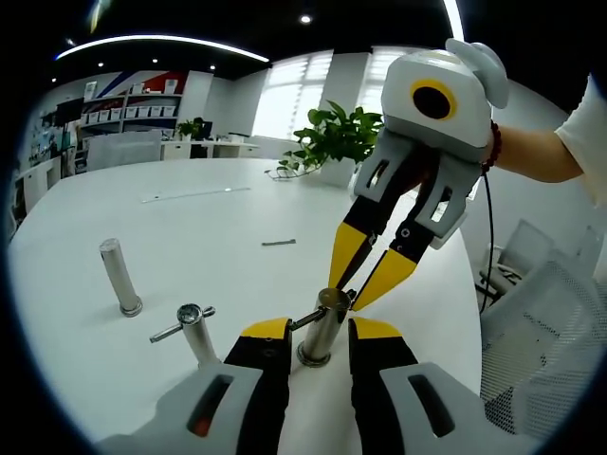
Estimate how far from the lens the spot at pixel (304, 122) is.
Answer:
3.03 metres
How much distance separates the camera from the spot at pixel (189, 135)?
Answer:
2.51 metres
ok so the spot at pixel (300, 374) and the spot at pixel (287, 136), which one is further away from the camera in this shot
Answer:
the spot at pixel (287, 136)
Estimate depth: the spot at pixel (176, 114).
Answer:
3.43 metres
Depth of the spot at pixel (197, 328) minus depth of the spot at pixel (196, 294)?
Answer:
-0.08 metres
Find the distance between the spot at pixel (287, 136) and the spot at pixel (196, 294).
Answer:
3.62 metres
